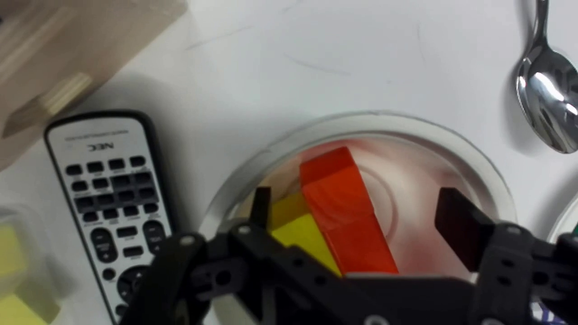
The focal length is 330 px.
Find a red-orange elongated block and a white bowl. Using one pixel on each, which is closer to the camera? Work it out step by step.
Red-orange elongated block: at (347, 212), depth ~ 16.8 cm
White bowl: at (384, 121), depth ~ 13.1 cm
Comparison: 13.1 < 16.8
Closer: white bowl
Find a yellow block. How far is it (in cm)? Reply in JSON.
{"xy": [306, 234], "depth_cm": 17.1}
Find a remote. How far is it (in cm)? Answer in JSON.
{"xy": [109, 181], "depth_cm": 17.0}
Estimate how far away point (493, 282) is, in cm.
8.4
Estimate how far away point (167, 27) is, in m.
0.170
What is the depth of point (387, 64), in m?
0.186
